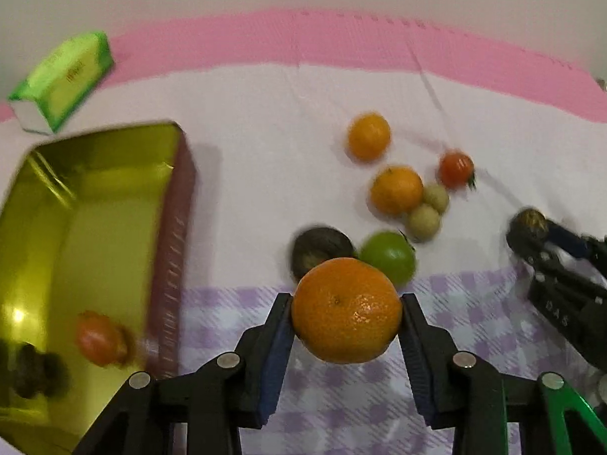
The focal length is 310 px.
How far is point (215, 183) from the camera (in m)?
0.222
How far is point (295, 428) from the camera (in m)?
0.147
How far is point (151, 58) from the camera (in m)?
0.305
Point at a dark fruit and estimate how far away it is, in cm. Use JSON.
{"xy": [317, 245], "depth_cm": 18.1}
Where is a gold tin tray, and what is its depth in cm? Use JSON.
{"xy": [92, 225], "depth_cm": 18.6}
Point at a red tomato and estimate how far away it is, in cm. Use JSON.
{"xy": [455, 171], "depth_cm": 23.5}
